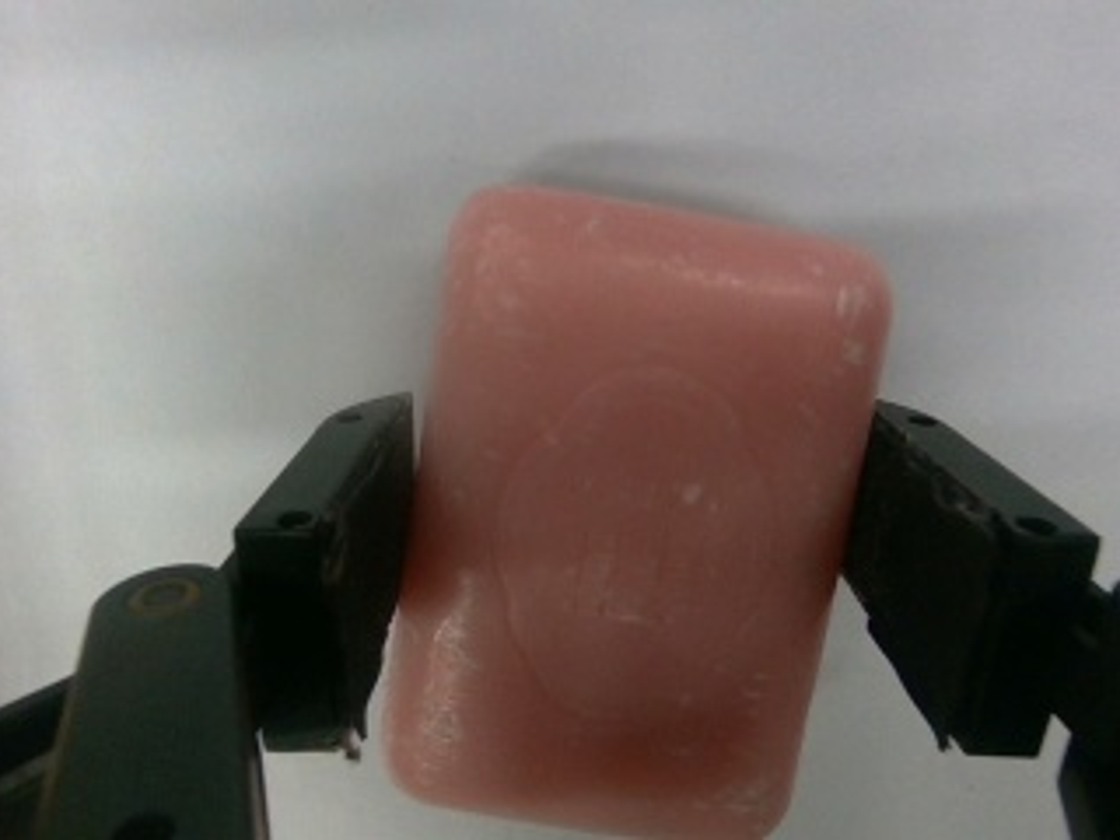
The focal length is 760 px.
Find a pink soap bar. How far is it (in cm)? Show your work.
Position in the image: (659, 351)
Edge pixels: (418, 484), (839, 554)
Apparent size = sqrt((839 - 418)^2 + (554 - 484)^2) = 427 px
True size: about 4.6 cm
Distance from the camera = focal length * true size / apparent size = 760 * 4.6 / 427 = 8.2 cm
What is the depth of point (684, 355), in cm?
7.6
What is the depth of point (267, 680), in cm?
7.0
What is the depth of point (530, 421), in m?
0.077
